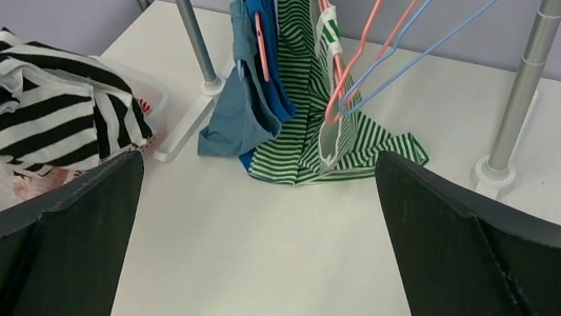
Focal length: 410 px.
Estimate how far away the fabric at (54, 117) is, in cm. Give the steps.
Actual size ≈ 15.9 cm
Edges: (36, 173), (75, 55)
Apparent size = √((75 − 36)² + (173 − 55)²) = 124 px
Distance = focal length × actual size ÷ apparent size = 410 × 15.9 ÷ 124 = 52.6 cm
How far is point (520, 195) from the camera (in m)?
0.599
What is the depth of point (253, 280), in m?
0.597
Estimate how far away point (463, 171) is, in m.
0.641
